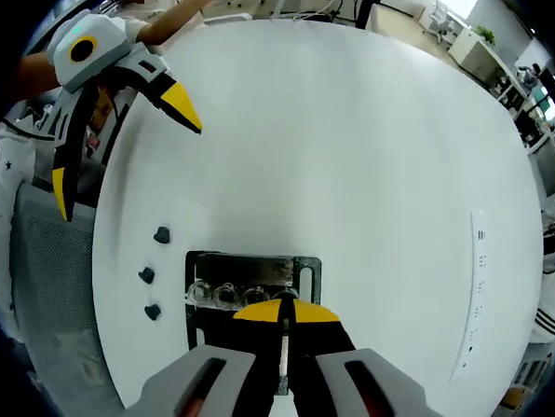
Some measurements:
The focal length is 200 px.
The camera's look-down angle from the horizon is 77 deg.
